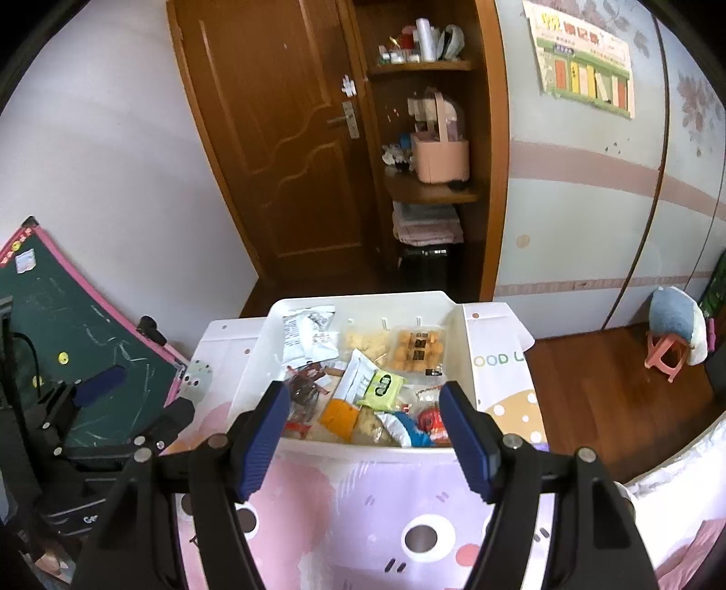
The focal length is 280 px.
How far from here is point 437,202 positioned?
0.782 m

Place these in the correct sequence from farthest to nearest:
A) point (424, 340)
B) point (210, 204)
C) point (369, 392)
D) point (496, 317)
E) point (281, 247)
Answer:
1. point (281, 247)
2. point (210, 204)
3. point (496, 317)
4. point (424, 340)
5. point (369, 392)

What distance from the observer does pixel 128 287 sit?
74.2 centimetres

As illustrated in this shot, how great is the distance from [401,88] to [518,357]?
1183mm

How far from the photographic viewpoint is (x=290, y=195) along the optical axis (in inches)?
53.76

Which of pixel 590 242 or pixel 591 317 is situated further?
pixel 591 317

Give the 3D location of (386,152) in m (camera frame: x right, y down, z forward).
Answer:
(0.097, -0.710, 1.078)

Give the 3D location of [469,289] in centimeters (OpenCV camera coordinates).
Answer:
(42.1, -9.2, 105.1)

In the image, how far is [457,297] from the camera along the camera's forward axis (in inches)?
49.85

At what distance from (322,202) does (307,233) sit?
8.81 inches

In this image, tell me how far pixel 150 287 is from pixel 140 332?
0.391m

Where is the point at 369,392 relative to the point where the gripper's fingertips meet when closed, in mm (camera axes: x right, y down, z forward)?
(6, 68, 225)

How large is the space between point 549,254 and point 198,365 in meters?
1.101

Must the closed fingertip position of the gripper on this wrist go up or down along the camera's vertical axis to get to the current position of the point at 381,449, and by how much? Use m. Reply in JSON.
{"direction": "down", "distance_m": 0.108}

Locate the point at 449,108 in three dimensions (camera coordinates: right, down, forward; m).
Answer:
(0.260, -0.624, 0.650)

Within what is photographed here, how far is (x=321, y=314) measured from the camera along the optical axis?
0.447 metres

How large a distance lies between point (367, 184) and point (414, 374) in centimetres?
118.9

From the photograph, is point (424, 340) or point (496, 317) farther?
point (496, 317)

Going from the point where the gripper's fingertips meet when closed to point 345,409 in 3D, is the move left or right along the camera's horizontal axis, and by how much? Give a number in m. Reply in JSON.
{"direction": "left", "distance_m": 0.024}

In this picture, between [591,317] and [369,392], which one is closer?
[369,392]

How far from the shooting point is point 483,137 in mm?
598

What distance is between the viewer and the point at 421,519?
267mm

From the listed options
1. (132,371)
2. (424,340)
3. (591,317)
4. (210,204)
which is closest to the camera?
(424,340)

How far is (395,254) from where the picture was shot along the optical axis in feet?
5.060

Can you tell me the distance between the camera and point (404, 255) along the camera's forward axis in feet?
3.761

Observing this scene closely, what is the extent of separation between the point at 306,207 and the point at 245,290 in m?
0.624

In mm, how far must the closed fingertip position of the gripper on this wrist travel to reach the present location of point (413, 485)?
260
